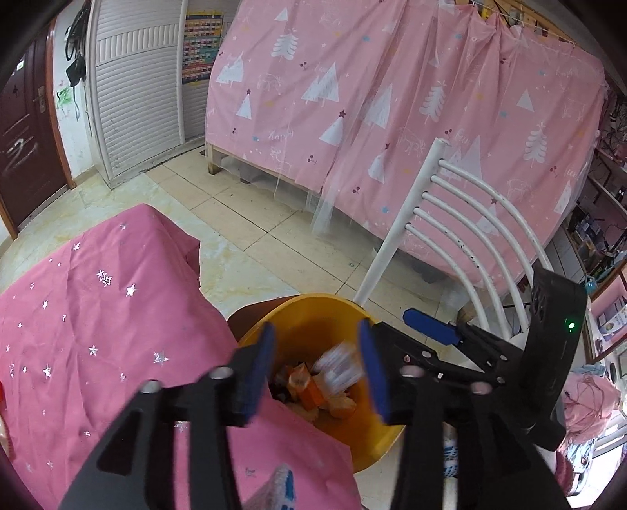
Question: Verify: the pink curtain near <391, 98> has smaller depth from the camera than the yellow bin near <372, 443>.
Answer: No

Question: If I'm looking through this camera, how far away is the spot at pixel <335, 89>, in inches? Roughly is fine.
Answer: Roughly 34 in

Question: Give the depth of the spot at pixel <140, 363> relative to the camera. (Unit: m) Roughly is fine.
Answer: Roughly 0.13 m

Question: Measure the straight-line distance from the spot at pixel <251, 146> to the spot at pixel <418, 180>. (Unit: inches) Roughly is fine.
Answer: Roughly 45 in

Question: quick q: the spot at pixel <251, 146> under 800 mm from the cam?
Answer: No

